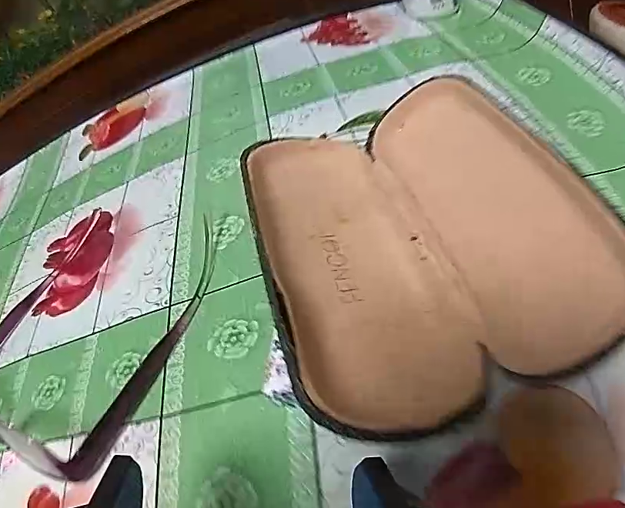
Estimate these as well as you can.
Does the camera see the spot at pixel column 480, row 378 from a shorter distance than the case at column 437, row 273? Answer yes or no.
Yes

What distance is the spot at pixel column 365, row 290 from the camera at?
0.16 m

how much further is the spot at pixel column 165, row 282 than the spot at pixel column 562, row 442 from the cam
0.11 m

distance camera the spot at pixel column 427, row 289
0.16 m

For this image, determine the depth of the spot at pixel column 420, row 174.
0.20 m

